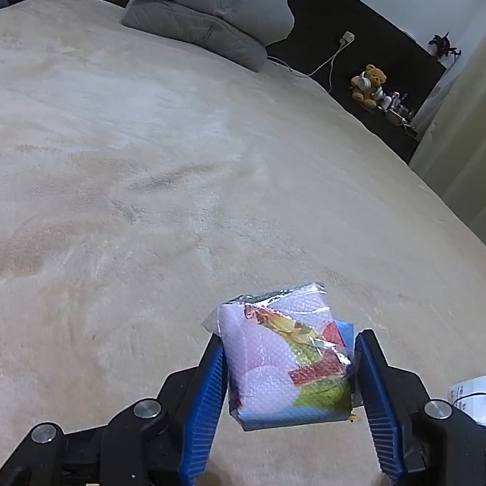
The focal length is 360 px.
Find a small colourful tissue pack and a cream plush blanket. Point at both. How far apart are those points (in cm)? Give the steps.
Small colourful tissue pack: at (288, 355), depth ≈ 11.2 cm
Cream plush blanket: at (48, 186), depth ≈ 25.6 cm
Difference in the image plane ≈ 23.1 cm
Depth difference = 25.6 − 11.2 = 14.4 cm
Distance = √(difference in the image plane² + depth difference²) = √(23.1² + 14.4²) = 27.2 cm
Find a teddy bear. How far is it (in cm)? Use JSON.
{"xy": [366, 86], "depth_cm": 194.9}
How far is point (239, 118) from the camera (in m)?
0.659
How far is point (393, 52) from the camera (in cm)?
196.0
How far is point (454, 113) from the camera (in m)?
1.872
